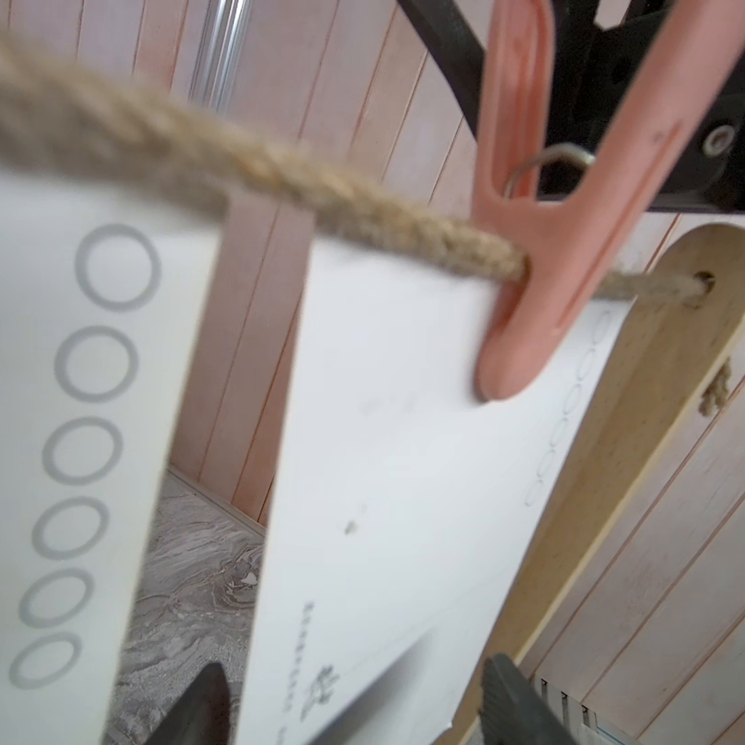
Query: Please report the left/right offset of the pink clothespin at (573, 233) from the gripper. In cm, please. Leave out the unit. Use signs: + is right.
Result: 3.0
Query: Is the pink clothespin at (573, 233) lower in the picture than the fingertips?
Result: no
